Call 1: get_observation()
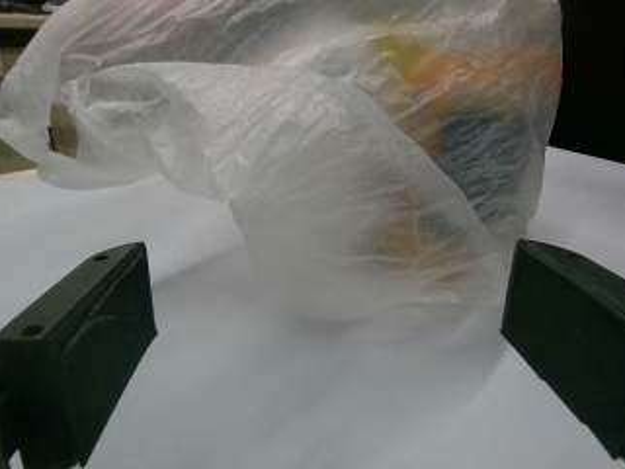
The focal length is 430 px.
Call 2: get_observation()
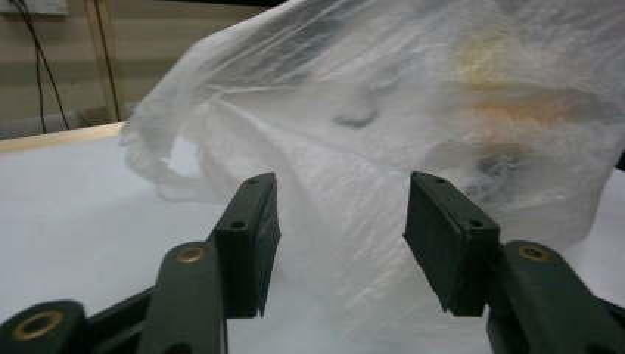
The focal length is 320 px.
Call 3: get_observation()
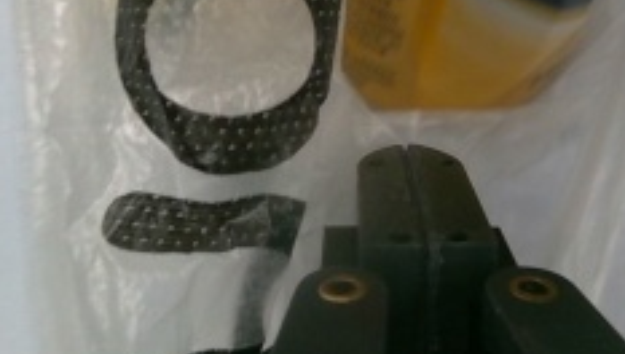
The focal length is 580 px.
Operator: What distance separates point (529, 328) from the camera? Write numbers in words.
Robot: six centimetres
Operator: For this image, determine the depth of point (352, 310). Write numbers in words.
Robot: seven centimetres
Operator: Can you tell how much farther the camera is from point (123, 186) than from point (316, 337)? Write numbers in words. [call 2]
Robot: nine centimetres
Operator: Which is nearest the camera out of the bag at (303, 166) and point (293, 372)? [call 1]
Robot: the bag at (303, 166)
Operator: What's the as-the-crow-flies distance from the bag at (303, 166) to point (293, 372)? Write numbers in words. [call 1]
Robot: eleven centimetres
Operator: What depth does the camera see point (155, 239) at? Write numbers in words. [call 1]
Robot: thirty centimetres
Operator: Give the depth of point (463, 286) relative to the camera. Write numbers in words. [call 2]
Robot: eight centimetres
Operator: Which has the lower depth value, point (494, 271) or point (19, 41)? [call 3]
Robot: point (494, 271)
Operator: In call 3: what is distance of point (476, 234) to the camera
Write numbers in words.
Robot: eight centimetres
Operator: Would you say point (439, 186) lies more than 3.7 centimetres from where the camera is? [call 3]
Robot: yes
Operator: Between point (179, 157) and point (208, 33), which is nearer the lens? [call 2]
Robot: point (179, 157)
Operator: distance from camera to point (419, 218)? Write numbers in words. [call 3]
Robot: eight centimetres
